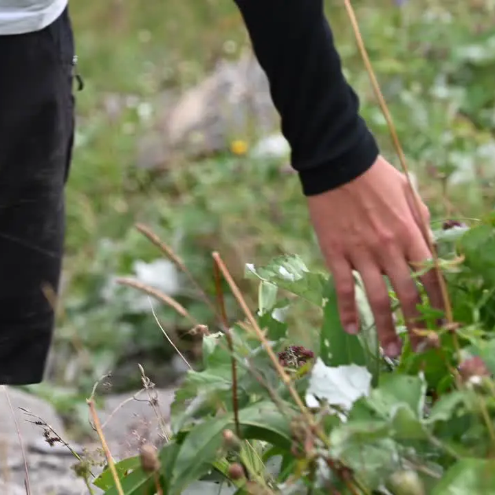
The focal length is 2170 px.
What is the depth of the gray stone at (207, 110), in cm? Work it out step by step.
Edges: (136, 155), (274, 106)
True size ~ 36.8 cm
Size in pixels = sqrt((274 - 136)**2 + (155 - 106)**2) = 146 px
Depth = focal length * true size / size in pixels = 2170 * 36.8 / 146 = 547.0 cm
